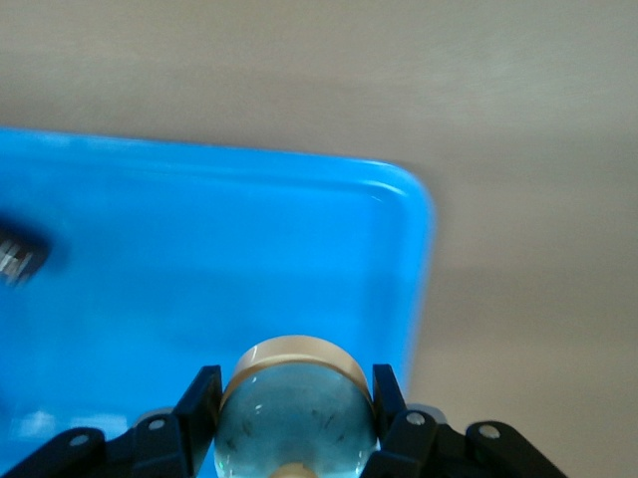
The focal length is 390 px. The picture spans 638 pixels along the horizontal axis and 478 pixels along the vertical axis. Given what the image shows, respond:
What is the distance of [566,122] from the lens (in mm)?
241

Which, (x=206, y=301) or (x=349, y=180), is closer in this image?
(x=349, y=180)

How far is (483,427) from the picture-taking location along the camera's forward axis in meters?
0.105

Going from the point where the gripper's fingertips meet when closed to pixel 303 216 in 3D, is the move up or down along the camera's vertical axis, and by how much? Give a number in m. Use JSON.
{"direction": "up", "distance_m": 0.076}

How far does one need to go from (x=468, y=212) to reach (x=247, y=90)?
0.162 m

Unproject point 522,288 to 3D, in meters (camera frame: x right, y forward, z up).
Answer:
(0.145, 0.275, -0.034)

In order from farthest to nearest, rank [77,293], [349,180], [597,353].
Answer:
[597,353] → [77,293] → [349,180]

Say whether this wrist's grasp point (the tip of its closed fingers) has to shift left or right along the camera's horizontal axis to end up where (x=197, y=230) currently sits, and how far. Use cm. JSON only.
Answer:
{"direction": "left", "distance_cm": 7.2}

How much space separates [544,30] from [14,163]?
33.5 cm

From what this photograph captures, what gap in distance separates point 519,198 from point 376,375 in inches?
6.97

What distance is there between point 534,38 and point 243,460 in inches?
10.41

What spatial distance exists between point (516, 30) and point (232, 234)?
0.214 meters

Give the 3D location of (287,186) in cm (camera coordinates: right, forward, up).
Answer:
(-2.2, 24.8, 3.5)

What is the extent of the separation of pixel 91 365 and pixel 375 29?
30.8 cm

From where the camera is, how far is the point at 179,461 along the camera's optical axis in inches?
3.51

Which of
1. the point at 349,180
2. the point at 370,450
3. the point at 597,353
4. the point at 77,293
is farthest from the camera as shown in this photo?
the point at 597,353

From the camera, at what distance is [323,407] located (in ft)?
0.411

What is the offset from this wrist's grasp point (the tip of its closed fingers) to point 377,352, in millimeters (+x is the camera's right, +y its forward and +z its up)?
(49, 102, -17)

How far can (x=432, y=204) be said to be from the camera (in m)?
0.256

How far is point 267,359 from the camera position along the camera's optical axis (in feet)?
0.457

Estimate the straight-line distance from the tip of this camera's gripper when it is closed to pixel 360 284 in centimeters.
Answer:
11.6

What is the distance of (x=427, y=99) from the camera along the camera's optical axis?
236mm

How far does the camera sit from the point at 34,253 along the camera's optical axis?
24.5cm

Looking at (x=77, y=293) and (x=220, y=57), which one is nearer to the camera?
(x=220, y=57)

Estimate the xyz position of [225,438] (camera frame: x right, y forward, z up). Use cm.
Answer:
(-3.2, 12.7, -6.6)

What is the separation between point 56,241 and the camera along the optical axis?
25.9 cm

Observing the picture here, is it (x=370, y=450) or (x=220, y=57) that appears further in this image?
(x=220, y=57)
